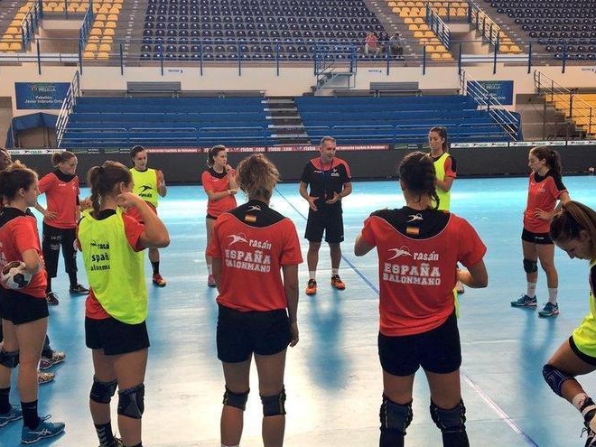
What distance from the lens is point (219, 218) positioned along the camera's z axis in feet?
12.0

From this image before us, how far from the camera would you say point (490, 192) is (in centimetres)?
1673

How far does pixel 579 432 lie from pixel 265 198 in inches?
109

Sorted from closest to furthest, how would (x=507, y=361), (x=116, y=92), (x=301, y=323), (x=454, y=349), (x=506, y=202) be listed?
(x=454, y=349), (x=507, y=361), (x=301, y=323), (x=506, y=202), (x=116, y=92)

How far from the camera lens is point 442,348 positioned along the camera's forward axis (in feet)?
10.9

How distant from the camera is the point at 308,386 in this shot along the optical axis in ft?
17.0

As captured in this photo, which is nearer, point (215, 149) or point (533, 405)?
point (533, 405)

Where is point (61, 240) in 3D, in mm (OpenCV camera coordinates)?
(-2795, 203, 7430)

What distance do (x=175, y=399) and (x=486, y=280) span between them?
108 inches

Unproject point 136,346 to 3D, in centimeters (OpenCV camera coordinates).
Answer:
(-96, 73, 372)

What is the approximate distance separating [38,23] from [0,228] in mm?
25946

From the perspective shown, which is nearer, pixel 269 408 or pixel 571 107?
pixel 269 408

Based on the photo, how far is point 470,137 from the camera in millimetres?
21771

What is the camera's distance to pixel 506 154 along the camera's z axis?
2070 cm

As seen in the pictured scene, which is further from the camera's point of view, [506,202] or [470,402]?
[506,202]

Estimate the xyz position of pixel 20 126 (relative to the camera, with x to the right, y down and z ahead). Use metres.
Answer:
(-9.74, -3.39, 22.03)

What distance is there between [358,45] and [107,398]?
25214 mm

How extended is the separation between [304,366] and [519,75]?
2334 centimetres

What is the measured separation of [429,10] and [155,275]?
25.7 metres

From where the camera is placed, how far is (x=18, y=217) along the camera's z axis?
13.3 feet

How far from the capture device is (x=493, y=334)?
633 centimetres

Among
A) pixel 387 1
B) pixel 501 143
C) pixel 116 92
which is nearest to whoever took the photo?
pixel 501 143

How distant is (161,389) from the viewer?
5142 millimetres
